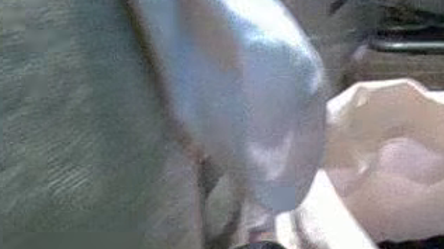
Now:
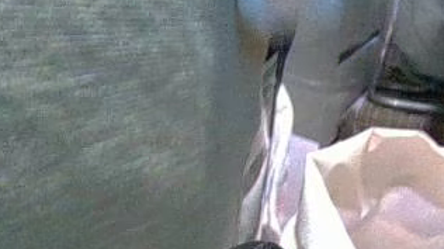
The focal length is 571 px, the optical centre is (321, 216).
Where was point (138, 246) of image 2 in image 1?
out of view
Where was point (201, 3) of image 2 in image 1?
[94, 11]
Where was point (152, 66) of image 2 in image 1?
[43, 90]
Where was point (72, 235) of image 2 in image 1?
out of view
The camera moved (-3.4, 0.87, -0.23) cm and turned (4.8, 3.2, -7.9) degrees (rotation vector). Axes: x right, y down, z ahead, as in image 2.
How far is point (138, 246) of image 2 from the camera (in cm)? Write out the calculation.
Same point in image 1: out of view, so can't triangulate
Estimated depth ≈ 16.8 cm
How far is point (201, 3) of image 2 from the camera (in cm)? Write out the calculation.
Same point in image 1: (94, 11)
Lens distortion: small
Corrected for the turn = (94, 11) rotated by (-4.8, -3.2, 7.9) degrees = (91, 29)
Disparity in x = 91 − 201 = -110 px
Pixels from centre = 91 − 321 = -230 px
Depth = (focal length × move right − pixels from centre × move ahead) / disparity = (571 × (-3.4) − (-230) × (-0.23)) / (-110) = (-1941.4 − 52.9) / (-110) = -1994.3 / (-110) = 18.1 cm
